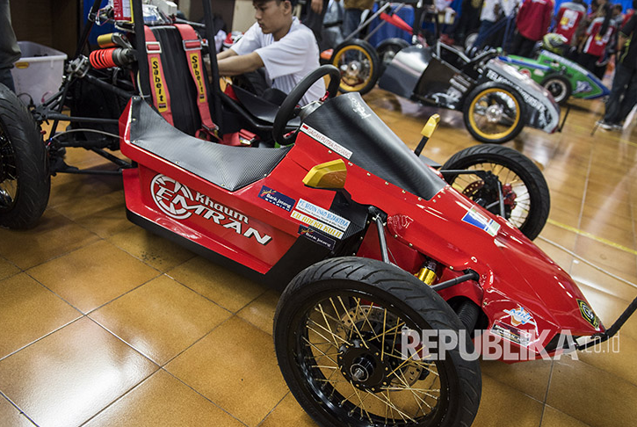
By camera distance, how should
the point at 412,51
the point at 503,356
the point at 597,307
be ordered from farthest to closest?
the point at 412,51 > the point at 597,307 > the point at 503,356

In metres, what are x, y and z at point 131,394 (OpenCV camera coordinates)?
(-0.66, 0.64, 1.71)

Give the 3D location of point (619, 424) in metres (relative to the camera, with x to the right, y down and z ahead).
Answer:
(1.24, 0.87, 2.02)

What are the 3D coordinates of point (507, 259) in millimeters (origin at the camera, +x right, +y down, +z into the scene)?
(752, 183, 1934)

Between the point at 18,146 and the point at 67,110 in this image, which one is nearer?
the point at 18,146

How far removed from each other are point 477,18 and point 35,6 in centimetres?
1158

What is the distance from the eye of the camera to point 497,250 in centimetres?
195

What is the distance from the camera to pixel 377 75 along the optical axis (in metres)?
6.02

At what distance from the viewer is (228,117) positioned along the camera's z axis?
299 centimetres

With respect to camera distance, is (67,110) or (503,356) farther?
(67,110)

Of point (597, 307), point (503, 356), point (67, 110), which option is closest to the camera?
point (503, 356)

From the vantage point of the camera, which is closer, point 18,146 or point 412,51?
point 18,146

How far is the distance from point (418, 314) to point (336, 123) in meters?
0.94

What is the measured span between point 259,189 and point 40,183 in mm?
1059

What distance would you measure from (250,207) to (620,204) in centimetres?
416

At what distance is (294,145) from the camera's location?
199cm

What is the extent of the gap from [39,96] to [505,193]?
3.27m

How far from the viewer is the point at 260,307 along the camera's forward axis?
2.26 metres

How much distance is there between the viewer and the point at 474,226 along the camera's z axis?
1.98 meters

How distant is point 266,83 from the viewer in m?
3.39

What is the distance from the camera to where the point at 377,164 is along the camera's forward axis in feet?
6.59

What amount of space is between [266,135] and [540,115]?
395cm

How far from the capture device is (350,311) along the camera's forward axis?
1.58 meters
